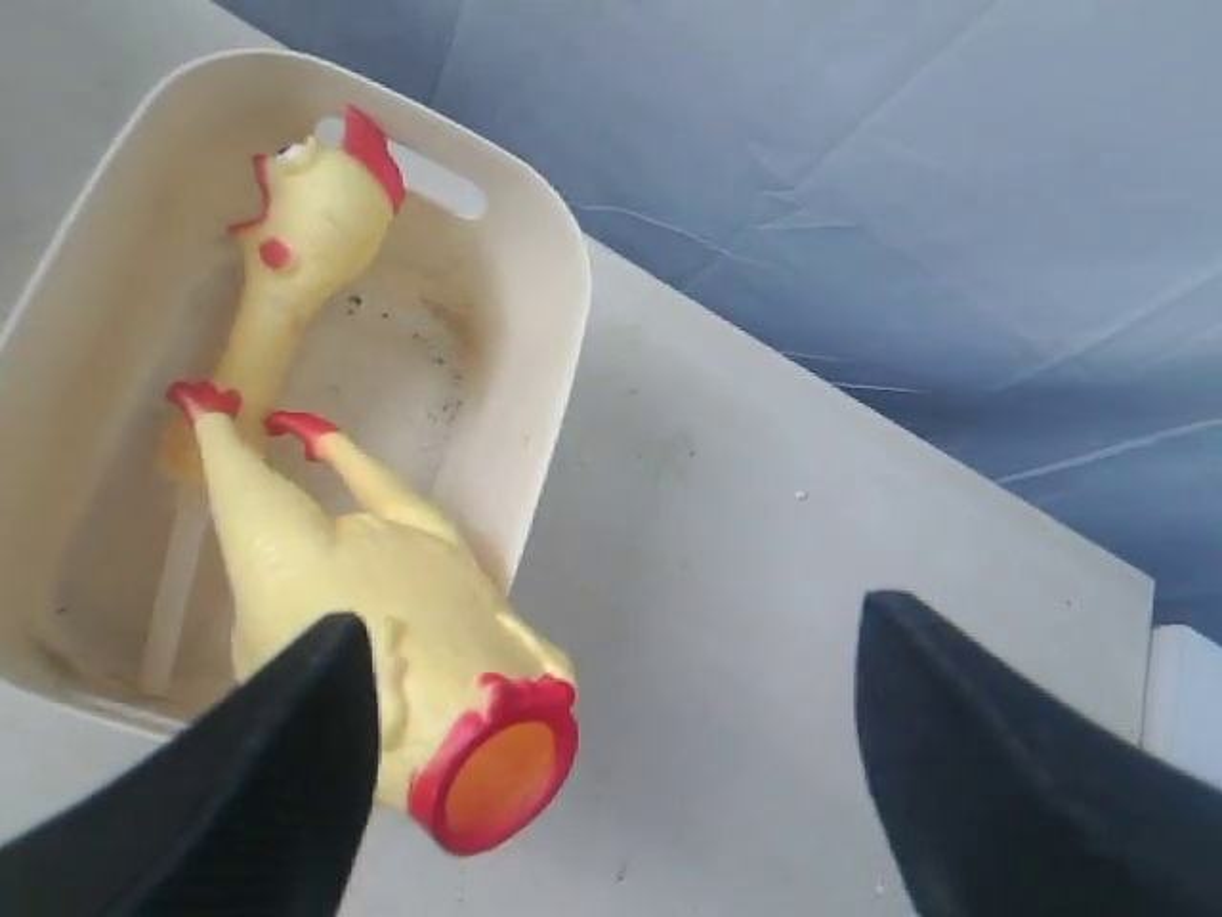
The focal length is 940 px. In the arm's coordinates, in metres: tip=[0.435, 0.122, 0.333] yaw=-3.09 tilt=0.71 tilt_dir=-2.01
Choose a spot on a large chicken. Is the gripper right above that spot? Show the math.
Large chicken: at (365, 575)
Going straight down, the gripper lands at: (300, 670)
Offset right in the picture ≈ -0.006 m (as if seen from straight overhead; perspective puts the point's pixel right of the landing spot)
Offset up in the picture ≈ 0.027 m
Picture right, in the arm's axes = (cos(yaw), sin(yaw)) = (cos(-3.09), sin(-3.09)) = (-0.999, -0.052)
Picture up, in the arm's axes = (-sin(yaw), cos(yaw)) = (0.052, -0.999)
Move = offset right · picture right + offset up · picture up = -0.006 · (-0.999, -0.052) + 0.027 · (0.052, -0.999) = (0.007, -0.027) m
Goal = tip + move = (0.435, 0.122) + (0.007, -0.027) = (0.442, 0.095) m
Distance to move = √(0.007² + (-0.027)²) = 0.028 m
Lined up (within 0.02 m)? 0.028 ≥ 0.02, so no
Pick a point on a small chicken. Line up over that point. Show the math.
Small chicken: at (308, 213)
Going straight down, the gripper lands at: (300, 670)
Offset right in the picture ≈ -0.026 m
Offset up in the picture ≈ 0.175 m
Picture right, in the arm's axes = (cos(yaw), sin(yaw)) = (cos(-3.09), sin(-3.09)) = (-0.999, -0.052)
Picture up, in the arm's axes = (-sin(yaw), cos(yaw)) = (0.052, -0.999)
Move = offset right · picture right + offset up · picture up = -0.026 · (-0.999, -0.052) + 0.175 · (0.052, -0.999) = (0.035, -0.173) m
Goal = tip + move = (0.435, 0.122) + (0.035, -0.173) = (0.470, -0.051) m
Distance to move = √(0.035² + (-0.173)²) = 0.177 m
Lined up to begin with (within 0.02 m)? 0.177 ≥ 0.02, so no
